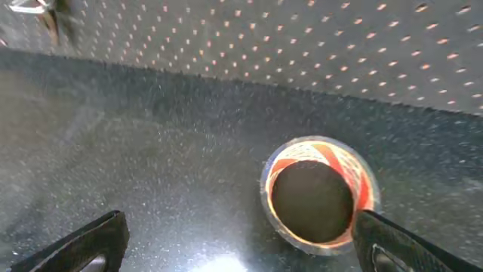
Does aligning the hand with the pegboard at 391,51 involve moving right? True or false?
true

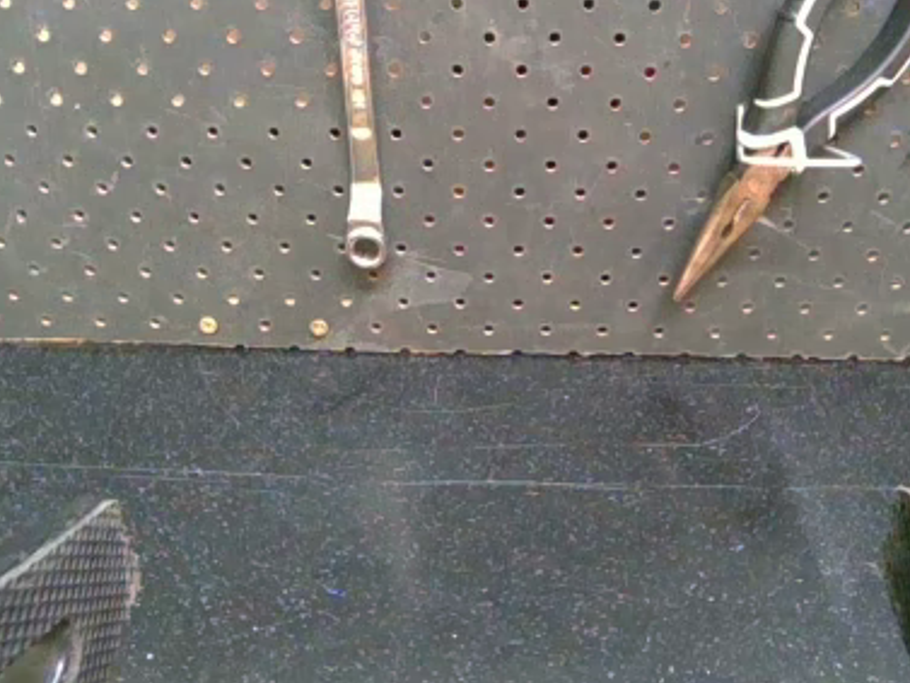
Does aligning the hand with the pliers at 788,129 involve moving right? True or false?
true

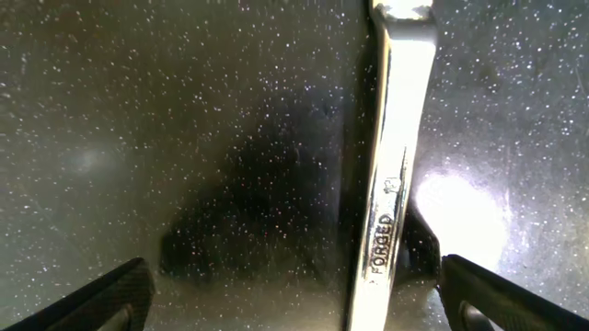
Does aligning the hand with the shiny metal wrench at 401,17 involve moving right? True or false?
true

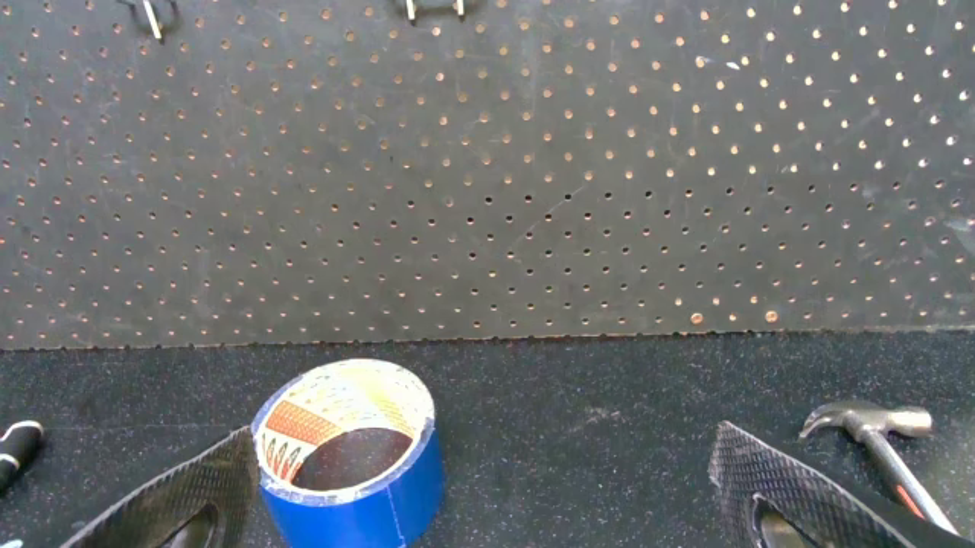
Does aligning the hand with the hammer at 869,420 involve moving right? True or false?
true

